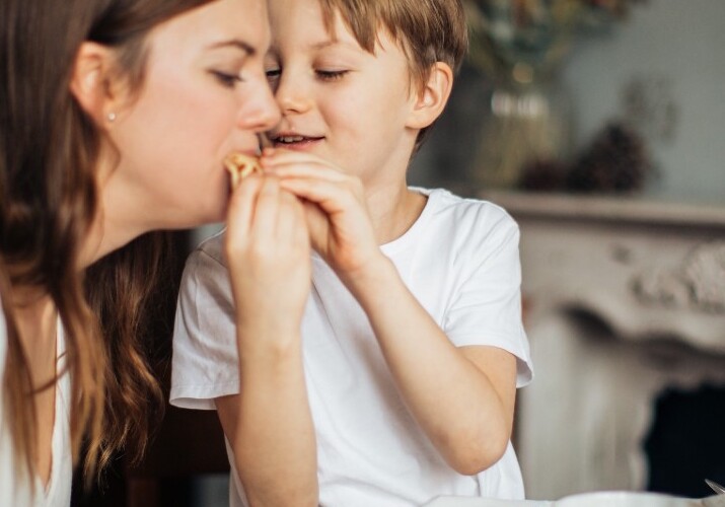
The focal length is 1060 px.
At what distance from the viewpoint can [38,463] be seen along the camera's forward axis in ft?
3.74

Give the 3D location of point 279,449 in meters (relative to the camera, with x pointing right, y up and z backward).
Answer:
(-0.09, -0.21, -1.12)

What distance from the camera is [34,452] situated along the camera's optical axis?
3.60 feet

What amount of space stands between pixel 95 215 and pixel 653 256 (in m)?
1.91

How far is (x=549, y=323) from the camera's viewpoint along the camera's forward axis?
2.97m

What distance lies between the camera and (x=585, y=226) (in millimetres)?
2789

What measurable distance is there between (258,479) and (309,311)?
282 mm

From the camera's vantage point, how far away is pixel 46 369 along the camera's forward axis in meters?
1.21

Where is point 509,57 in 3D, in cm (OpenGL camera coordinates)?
(40, 53, -287)

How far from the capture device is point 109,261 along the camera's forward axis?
52.6 inches

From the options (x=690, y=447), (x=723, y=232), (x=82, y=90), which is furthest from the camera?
(x=690, y=447)

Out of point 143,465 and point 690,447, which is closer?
point 143,465

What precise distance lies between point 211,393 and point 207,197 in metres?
0.29

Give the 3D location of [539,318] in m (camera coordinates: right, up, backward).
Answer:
(0.49, -0.18, -2.94)

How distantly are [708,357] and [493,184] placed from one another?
761 millimetres

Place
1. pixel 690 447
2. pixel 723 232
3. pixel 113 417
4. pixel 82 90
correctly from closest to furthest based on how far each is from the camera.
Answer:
pixel 82 90 → pixel 113 417 → pixel 723 232 → pixel 690 447

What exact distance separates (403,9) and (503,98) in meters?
1.66

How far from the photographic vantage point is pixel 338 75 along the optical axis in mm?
1284

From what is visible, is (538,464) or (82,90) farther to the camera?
(538,464)

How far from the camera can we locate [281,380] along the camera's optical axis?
1.09 metres

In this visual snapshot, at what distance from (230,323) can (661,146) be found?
6.26 feet

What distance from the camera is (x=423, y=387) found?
45.3 inches
